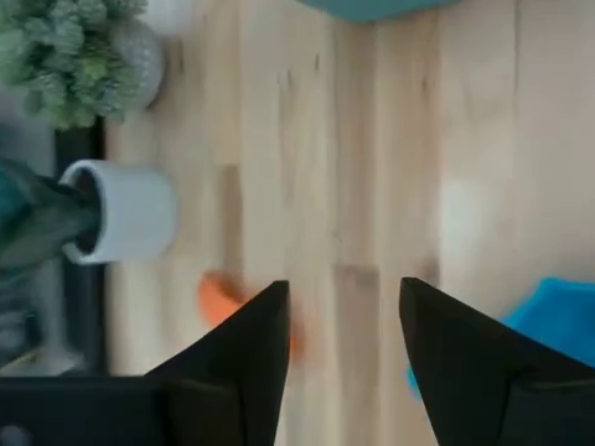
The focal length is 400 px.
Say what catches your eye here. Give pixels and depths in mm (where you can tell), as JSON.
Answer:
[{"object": "orange cup", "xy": [217, 300], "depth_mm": 360}, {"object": "light blue cup", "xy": [575, 347]}]

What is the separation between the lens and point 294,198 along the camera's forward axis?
1.074ft

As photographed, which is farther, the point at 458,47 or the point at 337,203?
the point at 337,203

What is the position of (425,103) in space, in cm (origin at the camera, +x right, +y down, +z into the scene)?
(8.4, -7.9, 26.3)

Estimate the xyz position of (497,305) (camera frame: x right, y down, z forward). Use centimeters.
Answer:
(12.2, 5.0, 24.0)

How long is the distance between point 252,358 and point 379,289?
23.2 cm

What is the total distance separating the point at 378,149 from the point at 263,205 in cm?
11.3

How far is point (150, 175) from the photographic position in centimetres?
40.9

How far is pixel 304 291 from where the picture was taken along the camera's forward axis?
0.324m

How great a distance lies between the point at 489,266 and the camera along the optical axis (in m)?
0.242

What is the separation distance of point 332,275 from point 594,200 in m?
0.172

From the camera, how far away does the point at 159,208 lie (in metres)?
0.401

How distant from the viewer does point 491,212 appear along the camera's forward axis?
240 mm

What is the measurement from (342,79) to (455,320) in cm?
25.4

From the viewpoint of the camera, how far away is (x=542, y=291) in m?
0.216

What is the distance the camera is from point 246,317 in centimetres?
8.0

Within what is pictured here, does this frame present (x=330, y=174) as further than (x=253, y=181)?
No

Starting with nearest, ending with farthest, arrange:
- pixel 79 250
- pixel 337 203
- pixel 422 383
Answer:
1. pixel 422 383
2. pixel 337 203
3. pixel 79 250
